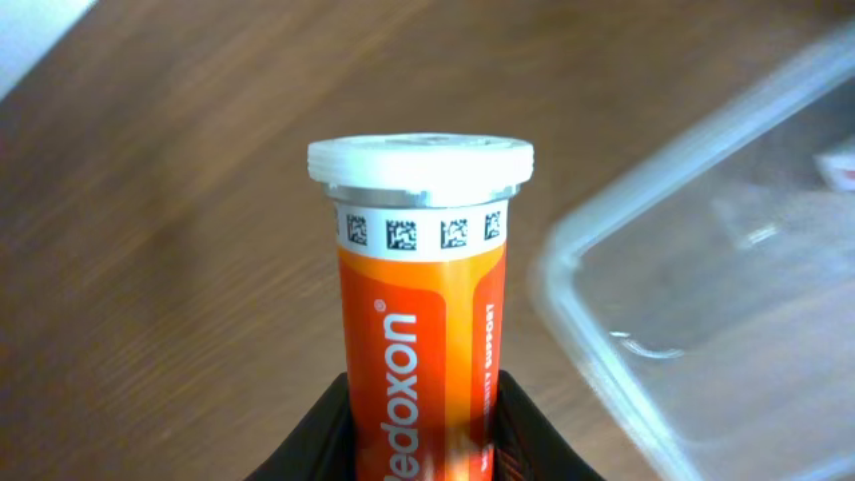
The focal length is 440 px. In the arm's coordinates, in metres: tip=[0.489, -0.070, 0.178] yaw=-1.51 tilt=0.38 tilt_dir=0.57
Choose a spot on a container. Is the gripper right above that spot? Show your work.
Container: pixel (692, 278)
Going straight down, the gripper lands at: (424, 395)
Offset right in the picture ≈ 0.124 m
Offset up in the picture ≈ -0.007 m (as if seen from straight overhead; perspective puts the point's pixel above the landing spot)
Picture right, in the arm's axes = (cos(yaw), sin(yaw)) = (cos(-1.51), sin(-1.51)) = (0.061, -0.998)
Picture up, in the arm's axes = (-sin(yaw), cos(yaw)) = (0.998, 0.061)
Move = offset right × picture right + offset up × picture up = 0.124 × (0.061, -0.998) + (-0.007) × (0.998, 0.061) = (0.001, -0.124) m
Goal = tip + move = (0.489, -0.070) + (0.001, -0.124) = (0.490, -0.194) m
Length of the move = √(0.001² + (-0.124)²) = 0.124 m
Lined up (within 0.02 m)? 0.124 ≥ 0.02, so no
